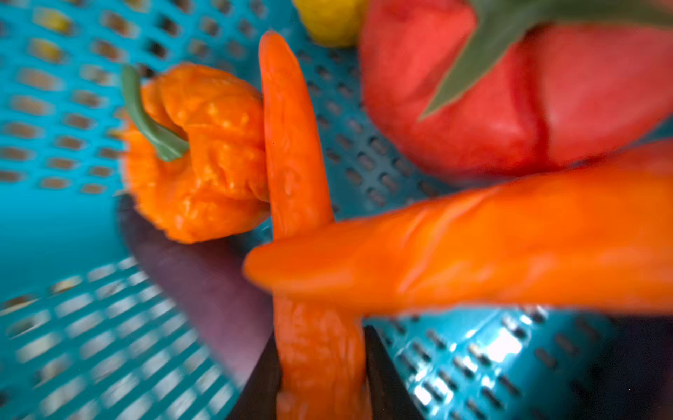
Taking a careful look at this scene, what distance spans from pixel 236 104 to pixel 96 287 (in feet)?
0.367

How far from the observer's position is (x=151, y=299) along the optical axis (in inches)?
4.93

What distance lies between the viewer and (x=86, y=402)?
0.298ft

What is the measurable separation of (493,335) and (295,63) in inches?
5.23

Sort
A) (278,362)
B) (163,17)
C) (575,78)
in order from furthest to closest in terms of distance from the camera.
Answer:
(163,17) → (278,362) → (575,78)

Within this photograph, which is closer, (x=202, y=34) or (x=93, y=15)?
(x=93, y=15)

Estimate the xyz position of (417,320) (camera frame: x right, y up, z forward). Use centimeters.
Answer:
(4.6, -5.1, 11.2)

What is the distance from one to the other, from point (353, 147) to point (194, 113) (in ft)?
0.233

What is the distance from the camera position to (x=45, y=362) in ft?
0.302

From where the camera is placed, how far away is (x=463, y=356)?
105mm

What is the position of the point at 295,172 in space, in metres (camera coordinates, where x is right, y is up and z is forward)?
(-0.008, 0.010, 0.076)

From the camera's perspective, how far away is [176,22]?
10.1 centimetres

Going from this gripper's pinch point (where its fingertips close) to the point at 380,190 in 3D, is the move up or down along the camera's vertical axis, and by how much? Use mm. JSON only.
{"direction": "up", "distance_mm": 58}

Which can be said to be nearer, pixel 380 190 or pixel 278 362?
pixel 278 362

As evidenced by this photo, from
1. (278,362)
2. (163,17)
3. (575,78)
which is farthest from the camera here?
(163,17)

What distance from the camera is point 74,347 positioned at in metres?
0.099

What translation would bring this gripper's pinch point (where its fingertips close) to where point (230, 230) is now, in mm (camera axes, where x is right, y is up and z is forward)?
(-36, 41, 3)

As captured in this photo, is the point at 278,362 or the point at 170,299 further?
the point at 170,299

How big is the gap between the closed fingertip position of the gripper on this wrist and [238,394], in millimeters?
60

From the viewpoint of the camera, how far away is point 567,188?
0.049 m

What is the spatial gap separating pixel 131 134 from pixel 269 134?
0.064m

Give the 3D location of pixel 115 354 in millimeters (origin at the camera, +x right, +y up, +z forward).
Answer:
(-91, -62, 104)

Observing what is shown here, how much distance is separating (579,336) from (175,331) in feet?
0.582

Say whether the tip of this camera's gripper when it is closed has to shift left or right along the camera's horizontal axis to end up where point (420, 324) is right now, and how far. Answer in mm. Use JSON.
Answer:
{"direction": "right", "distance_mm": 48}

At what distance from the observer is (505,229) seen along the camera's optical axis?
50mm

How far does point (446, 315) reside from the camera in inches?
4.23
